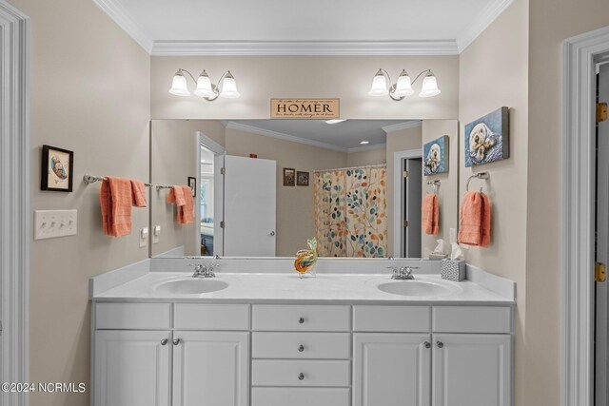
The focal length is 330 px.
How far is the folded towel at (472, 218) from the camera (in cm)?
179.2
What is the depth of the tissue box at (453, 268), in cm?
202.1
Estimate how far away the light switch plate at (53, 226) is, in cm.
139.6
